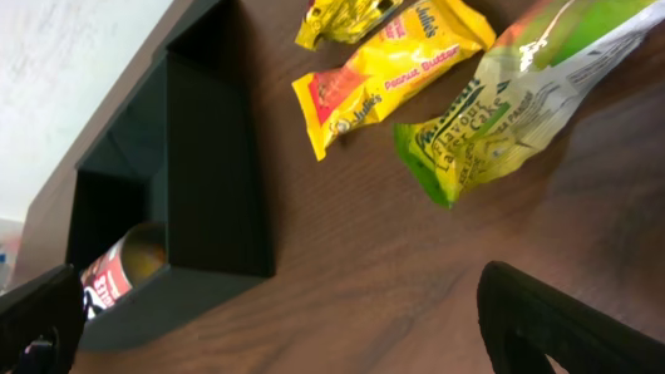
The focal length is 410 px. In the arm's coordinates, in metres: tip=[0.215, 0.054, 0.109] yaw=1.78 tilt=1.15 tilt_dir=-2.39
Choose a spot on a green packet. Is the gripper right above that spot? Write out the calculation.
Green packet: at (589, 21)
Where the gripper would land: (499, 320)
Error right in the picture ≈ 0.066 m
Error up in the picture ≈ 0.102 m
Picture right, in the arm's axes = (cos(yaw), sin(yaw)) = (cos(1.78), sin(1.78)) = (-0.208, 0.978)
Picture up, in the arm's axes = (-sin(yaw), cos(yaw)) = (-0.978, -0.208)
Move = error right × picture right + error up × picture up = 0.066 × (-0.208, 0.978) + 0.102 × (-0.978, -0.208) = (-0.113, 0.043) m
New position = tip + move = (0.215, 0.054) + (-0.113, 0.043) = (0.102, 0.097) m
Distance to move = √((-0.113)² + 0.043²) = 0.121 m
Lined up (within 0.02 m)? 0.121 ≥ 0.02, so no
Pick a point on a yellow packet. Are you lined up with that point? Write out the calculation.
Yellow packet: at (349, 96)
Where the gripper would land: (499, 320)
Error right in the picture ≈ -0.047 m
Error up in the picture ≈ 0.124 m
Picture right, in the arm's axes = (cos(yaw), sin(yaw)) = (cos(1.78), sin(1.78)) = (-0.208, 0.978)
Picture up, in the arm's axes = (-sin(yaw), cos(yaw)) = (-0.978, -0.208)
Move = error right × picture right + error up × picture up = -0.047 × (-0.208, 0.978) + 0.124 × (-0.978, -0.208) = (-0.111, -0.072) m
New position = tip + move = (0.215, 0.054) + (-0.111, -0.072) = (0.104, -0.018) m
Distance to move = √((-0.111)² + (-0.072)²) = 0.132 m
Lined up (within 0.02 m)? 0.132 ≥ 0.02, so no
